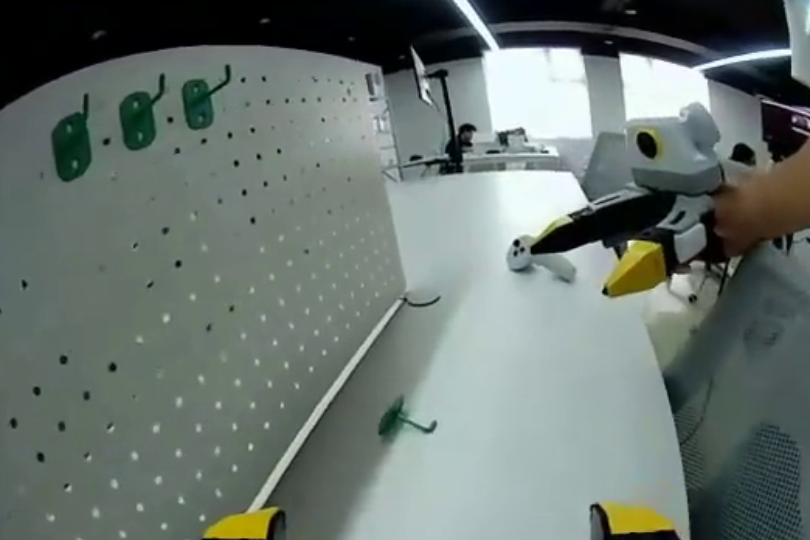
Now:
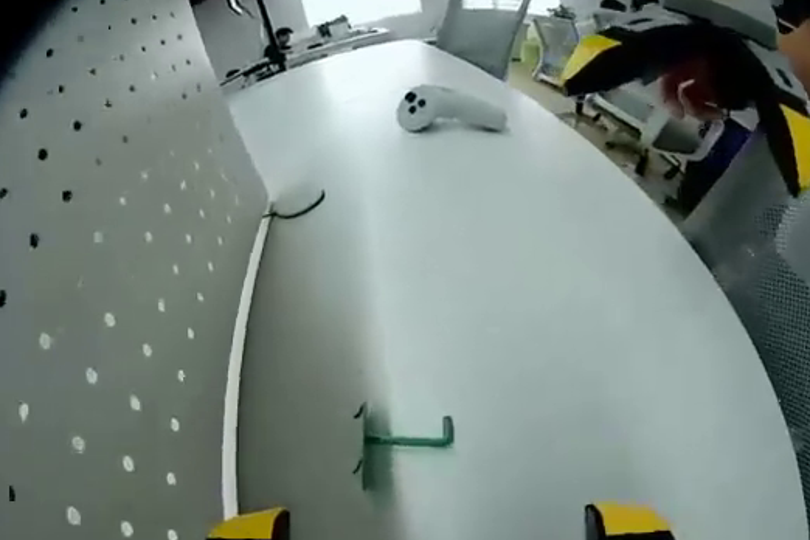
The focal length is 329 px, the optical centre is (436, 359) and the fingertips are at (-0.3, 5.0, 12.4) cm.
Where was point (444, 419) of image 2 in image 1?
[433, 421]
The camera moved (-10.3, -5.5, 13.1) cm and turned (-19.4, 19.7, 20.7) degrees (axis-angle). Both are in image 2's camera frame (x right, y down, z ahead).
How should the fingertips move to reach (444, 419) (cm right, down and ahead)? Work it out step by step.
In image 1: (433, 421)
Lens distortion: small
Corrected for the turn = (433, 421) rotated by (19.4, -19.7, -20.7) degrees = (320, 329)
Shift in x = 320 - 444 = -124 px
Pixels from centre = 320 - 436 = -116 px
Depth = (focal length × move right - pixels from centre × move ahead) / shift = (329 × (-10.3) - (-116) × 13.1) / (-124) = (-3388.7 - (-1519.6)) / (-124) = -1869.1 / (-124) = 15.1 cm
Right of the camera = (x - centre x) × depth / focal length = (444 - 436) × 15.1 / 329 = 0.4 cm
Down from the camera = (y - centre y) × depth / focal length = (419 - 359) × 15.1 / 329 = 2.8 cm
From the fingertips = (right, down, depth) - fingertips = (0.4, 2.8, 15.1) - (-0.3, 5.0, 12.4) = (0.7, -2.2, 2.7) cm
Between the fingers? no
